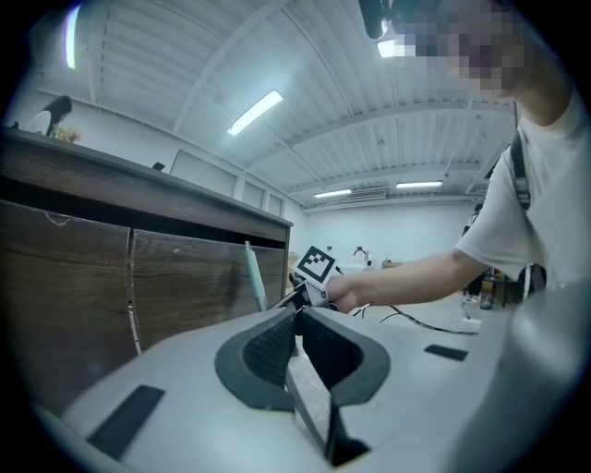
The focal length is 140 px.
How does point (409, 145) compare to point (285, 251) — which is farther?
point (409, 145)

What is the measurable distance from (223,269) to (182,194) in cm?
17.1

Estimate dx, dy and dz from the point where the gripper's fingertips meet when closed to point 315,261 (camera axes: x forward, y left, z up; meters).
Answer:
(0.128, -0.021, 0.010)

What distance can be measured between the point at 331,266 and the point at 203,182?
3.57 m

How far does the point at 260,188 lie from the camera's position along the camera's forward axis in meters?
4.08

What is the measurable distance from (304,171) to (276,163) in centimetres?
78.2

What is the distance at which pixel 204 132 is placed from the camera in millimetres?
2176

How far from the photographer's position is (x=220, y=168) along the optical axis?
2999 millimetres

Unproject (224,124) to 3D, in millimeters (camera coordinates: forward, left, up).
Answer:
(2048, 1410, 2148)

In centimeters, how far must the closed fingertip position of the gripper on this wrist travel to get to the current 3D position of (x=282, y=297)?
35.6

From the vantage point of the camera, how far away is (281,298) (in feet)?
1.40

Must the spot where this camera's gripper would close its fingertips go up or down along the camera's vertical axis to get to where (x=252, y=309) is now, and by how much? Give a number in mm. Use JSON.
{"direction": "down", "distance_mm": 141}

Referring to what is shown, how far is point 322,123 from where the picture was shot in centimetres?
205.9

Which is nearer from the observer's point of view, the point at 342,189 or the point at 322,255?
the point at 322,255

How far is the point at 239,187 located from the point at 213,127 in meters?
1.57

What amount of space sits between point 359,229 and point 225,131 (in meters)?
4.68

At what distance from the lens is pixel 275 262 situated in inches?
16.46

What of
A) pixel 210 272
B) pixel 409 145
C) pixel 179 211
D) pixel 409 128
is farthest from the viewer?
pixel 409 145

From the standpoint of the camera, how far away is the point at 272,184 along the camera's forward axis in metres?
4.16

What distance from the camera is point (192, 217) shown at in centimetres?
21.8

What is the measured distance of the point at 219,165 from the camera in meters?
2.95

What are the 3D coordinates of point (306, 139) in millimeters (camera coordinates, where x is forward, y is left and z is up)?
(2301, -135, 1832)

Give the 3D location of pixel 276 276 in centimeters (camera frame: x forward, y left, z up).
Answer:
(41.8, 6.9, -12.3)

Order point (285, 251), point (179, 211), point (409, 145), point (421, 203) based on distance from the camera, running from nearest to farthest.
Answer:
point (179, 211), point (285, 251), point (409, 145), point (421, 203)

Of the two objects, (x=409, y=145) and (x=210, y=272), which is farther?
(x=409, y=145)

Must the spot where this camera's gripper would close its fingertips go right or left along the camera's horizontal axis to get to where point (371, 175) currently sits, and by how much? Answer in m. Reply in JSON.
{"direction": "right", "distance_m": 1.854}

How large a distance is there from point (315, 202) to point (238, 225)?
17.468 ft
